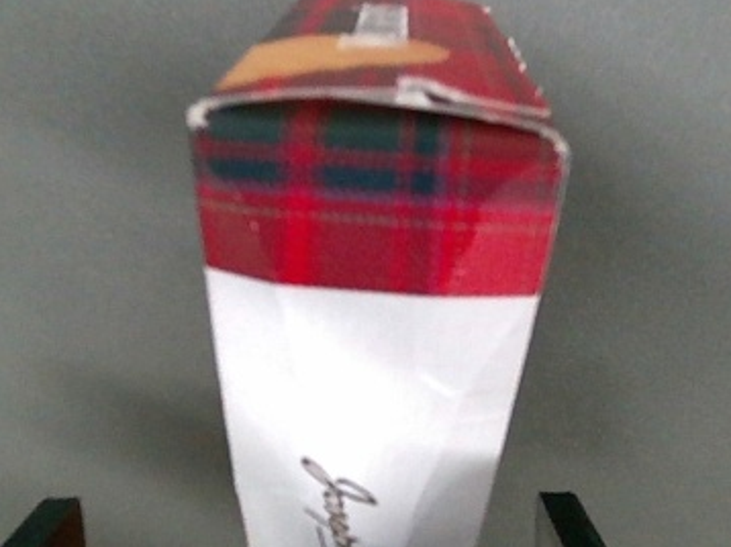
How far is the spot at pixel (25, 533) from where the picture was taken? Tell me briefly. Maybe 133 millimeters.
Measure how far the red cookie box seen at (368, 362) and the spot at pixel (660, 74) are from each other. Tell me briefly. About 116 millimeters apart.
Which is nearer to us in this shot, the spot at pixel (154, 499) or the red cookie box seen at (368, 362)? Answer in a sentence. I'd say the red cookie box seen at (368, 362).
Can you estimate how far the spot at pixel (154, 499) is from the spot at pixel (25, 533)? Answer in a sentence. My estimate is 110 millimeters.
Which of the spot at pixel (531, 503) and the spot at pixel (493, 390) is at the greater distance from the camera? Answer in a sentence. The spot at pixel (531, 503) is the farther one.
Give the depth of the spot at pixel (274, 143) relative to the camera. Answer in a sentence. The spot at pixel (274, 143) sits about 91 millimeters away.
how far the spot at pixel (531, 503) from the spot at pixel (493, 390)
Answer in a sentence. That's roughly 140 millimeters.
